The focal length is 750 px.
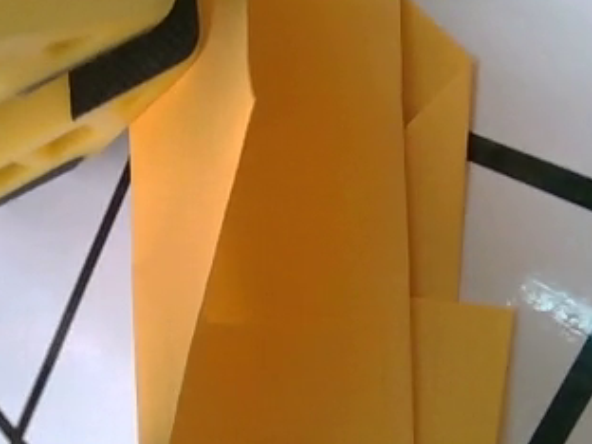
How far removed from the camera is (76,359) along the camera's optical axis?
0.161 metres

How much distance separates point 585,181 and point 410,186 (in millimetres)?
25

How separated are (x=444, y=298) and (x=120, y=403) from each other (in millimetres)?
74

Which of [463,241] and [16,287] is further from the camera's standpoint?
[16,287]

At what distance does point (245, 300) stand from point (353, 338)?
2.1 cm

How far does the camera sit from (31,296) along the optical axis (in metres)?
0.174

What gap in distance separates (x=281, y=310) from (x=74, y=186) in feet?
0.234

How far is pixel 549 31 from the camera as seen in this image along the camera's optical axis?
11.2cm

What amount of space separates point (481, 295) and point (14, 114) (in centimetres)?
7.3

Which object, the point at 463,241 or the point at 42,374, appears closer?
the point at 463,241

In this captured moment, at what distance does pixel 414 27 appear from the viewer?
4.90 inches

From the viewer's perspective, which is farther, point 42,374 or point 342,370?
point 42,374

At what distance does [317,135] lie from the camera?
128 millimetres

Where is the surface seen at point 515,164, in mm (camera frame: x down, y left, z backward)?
(-8, -31, -112)

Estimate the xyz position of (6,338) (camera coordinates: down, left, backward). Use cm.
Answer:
(2.9, 7.1, -17.8)

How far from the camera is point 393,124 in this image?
12.1 centimetres

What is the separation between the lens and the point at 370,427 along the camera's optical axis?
0.114 meters

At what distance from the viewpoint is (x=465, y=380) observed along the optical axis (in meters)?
0.109

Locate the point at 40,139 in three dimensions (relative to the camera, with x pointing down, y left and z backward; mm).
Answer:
(-12, 38, -110)

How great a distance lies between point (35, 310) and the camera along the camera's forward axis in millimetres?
173

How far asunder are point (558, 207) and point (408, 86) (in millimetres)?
31
